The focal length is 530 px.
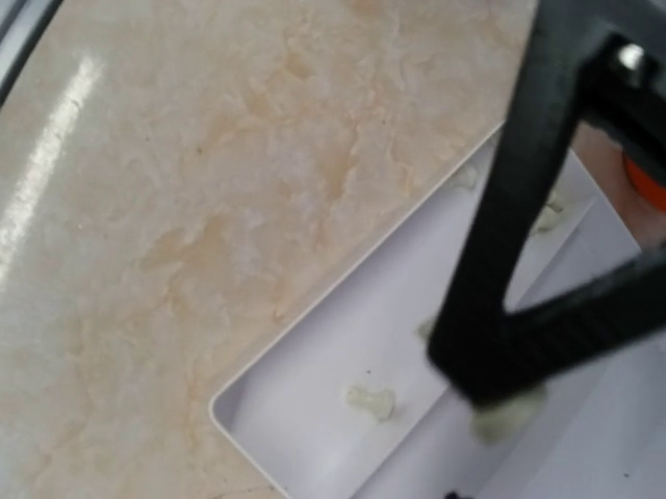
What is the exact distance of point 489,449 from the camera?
30.0 centimetres

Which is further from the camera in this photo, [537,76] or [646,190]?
[646,190]

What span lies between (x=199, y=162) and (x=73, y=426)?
149mm

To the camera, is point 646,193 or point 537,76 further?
point 646,193

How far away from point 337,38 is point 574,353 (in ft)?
0.927

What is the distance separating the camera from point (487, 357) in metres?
0.090

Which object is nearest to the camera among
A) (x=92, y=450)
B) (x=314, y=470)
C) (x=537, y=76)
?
(x=537, y=76)

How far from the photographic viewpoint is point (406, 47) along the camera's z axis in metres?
0.335

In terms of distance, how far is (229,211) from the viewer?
0.910 feet

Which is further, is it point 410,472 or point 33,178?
point 410,472

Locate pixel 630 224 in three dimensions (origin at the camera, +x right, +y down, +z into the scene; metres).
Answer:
(0.233, -0.020, 0.376)

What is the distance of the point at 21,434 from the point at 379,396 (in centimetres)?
18.3

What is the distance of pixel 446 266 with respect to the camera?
0.310 metres

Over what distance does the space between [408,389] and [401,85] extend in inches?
7.34

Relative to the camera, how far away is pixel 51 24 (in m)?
0.263

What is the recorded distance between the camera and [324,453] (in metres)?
0.267

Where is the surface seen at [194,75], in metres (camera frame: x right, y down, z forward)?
(-0.075, -0.098, 0.285)

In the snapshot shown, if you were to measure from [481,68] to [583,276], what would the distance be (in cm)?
16.1

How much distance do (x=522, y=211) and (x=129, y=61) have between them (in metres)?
0.257

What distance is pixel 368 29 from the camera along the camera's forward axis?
12.92 inches

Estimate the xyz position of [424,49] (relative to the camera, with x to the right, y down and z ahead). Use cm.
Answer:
(6.4, -13.4, 33.9)

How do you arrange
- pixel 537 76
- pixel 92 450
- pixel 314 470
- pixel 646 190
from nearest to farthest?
pixel 537 76, pixel 92 450, pixel 314 470, pixel 646 190

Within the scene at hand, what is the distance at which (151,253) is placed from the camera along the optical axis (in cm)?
26.0
